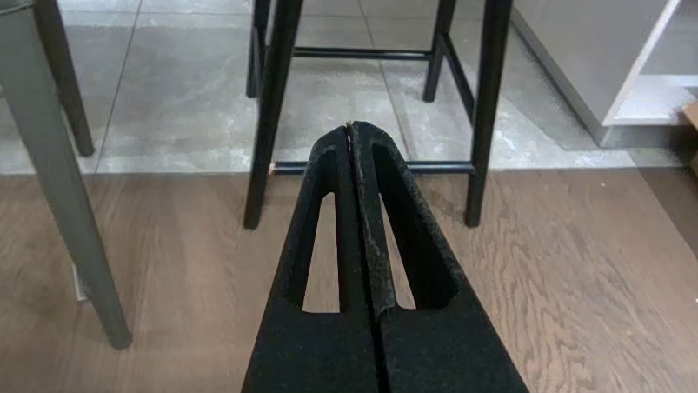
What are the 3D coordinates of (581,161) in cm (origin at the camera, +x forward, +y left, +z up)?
(118.6, -47.2, 7.4)

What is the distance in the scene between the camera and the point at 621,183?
1.153 metres

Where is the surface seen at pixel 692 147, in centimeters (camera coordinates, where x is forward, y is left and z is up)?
(125.3, -73.3, 10.7)

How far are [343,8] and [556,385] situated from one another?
1102 millimetres

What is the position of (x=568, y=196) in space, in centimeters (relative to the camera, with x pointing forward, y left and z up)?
(110.9, -41.5, 0.1)

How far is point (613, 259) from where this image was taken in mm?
1010

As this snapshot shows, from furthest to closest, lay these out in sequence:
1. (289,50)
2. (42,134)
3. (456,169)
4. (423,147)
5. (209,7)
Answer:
(209,7) > (423,147) > (456,169) > (289,50) > (42,134)

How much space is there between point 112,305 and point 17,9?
41.6 cm

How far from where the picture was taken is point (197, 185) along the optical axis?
1.011 m

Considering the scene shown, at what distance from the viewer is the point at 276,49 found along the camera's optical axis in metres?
0.750

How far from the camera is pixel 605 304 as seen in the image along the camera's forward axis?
94.3 centimetres

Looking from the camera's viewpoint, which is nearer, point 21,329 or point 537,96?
point 21,329

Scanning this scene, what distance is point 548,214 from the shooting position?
1069mm

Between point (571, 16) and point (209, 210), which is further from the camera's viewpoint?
point (571, 16)

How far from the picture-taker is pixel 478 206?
0.991m

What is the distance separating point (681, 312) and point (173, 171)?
89.7 centimetres

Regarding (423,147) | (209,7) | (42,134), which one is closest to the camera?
(42,134)

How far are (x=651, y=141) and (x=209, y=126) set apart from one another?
3.086ft

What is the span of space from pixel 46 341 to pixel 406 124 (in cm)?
78.5

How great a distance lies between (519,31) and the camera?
1.536 meters

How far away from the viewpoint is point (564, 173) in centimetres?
115.3

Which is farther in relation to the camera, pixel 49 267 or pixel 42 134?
pixel 49 267

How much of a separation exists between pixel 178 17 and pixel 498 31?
934 mm
